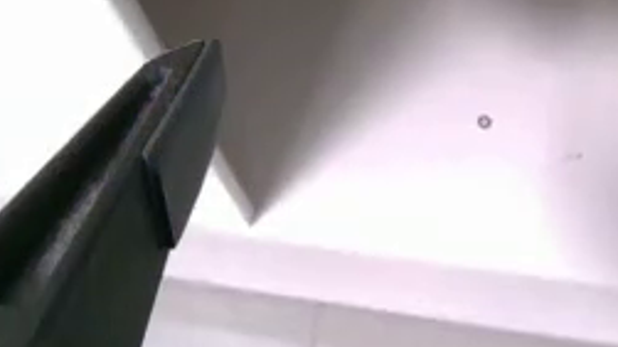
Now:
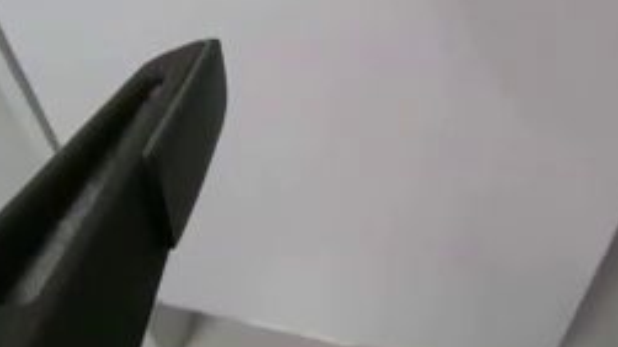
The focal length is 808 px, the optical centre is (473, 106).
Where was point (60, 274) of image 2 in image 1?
on the gripper
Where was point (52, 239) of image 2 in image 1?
on the gripper
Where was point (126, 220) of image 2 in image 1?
on the gripper
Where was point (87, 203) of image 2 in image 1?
on the gripper
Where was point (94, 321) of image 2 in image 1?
on the gripper
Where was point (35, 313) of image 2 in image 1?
on the gripper
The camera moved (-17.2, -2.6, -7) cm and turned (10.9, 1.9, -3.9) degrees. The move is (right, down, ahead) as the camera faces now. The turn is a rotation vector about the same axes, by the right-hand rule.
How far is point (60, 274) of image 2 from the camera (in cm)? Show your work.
Same point in image 1: it moves with the camera, so can't triangulate
Depth ≈ 7.9 cm
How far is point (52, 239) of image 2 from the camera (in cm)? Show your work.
Same point in image 1: it moves with the camera, so can't triangulate
Depth ≈ 8.5 cm
